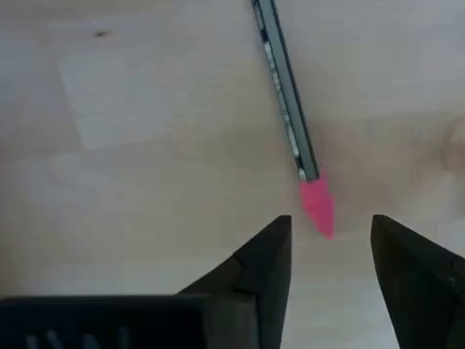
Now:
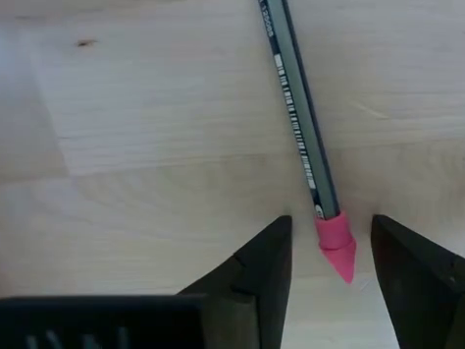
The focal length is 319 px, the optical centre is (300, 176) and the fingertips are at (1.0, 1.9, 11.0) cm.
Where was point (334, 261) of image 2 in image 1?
[315, 217]
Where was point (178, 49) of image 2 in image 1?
[182, 39]
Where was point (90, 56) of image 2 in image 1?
[105, 45]
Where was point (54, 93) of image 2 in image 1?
[72, 77]
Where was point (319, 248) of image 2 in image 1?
[302, 207]
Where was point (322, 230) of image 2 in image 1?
[305, 191]
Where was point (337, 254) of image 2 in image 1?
[319, 213]
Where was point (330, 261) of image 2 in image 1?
[312, 219]
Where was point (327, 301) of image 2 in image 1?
[310, 255]
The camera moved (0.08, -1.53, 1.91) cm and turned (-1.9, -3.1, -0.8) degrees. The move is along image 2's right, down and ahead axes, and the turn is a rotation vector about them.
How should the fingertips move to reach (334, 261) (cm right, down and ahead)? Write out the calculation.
Match in image 1: (315, 217)
Lens distortion: small
With the camera's turn undone = (315, 217) rotated by (1.9, 3.1, 0.8) degrees = (332, 207)
Shift in y = 207 - 261 = -54 px
Pixels from centre = 207 - 176 = 31 px
Depth = (focal length * move down - pixels from centre * move ahead) / shift = (319 * (-1.53) - 31 * 1.91) / (-54) = (-488.07 - 59.21) / (-54) = -547.28 / (-54) = 10.1 cm
Right of the camera = (x - centre x) * depth / focal length = (334 - 300) * 10.1 / 319 = 1.1 cm
Down from the camera = (y - centre y) * depth / focal length = (261 - 176) * 10.1 / 319 = 2.7 cm
From the fingertips = (right, down, depth) - fingertips = (1.1, 2.7, 10.1) - (1.0, 1.9, 11.0) = (0.1, 0.8, -0.9) cm
Would the fingertips close on that exact spot? yes
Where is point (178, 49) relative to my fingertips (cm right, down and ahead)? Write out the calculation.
Match in image 1: (182, 39)
Lens distortion: small
With the camera's turn undone = (182, 39) rotated by (1.9, 3.1, 0.8) degrees = (202, 27)
Shift in x = 202 - 178 = 24 px
Pixels from centre = 202 - 300 = -98 px
Depth = (focal length * move right - pixels from centre * move ahead) / shift = (319 * 0.08 - (-98) * 1.91) / 24 = (25.52 - (-187.18)) / 24 = 212.7 / 24 = 8.9 cm
Right of the camera = (x - centre x) * depth / focal length = (178 - 300) * 8.9 / 319 = -3.4 cm
Down from the camera = (y - centre y) * depth / focal length = (49 - 176) * 8.9 / 319 = -3.5 cm
From the fingertips = (right, down, depth) - fingertips = (-3.4, -3.5, 8.9) - (1.0, 1.9, 11.0) = (-4.4, -5.4, -2.1) cm
Would the fingertips close on that exact spot? no
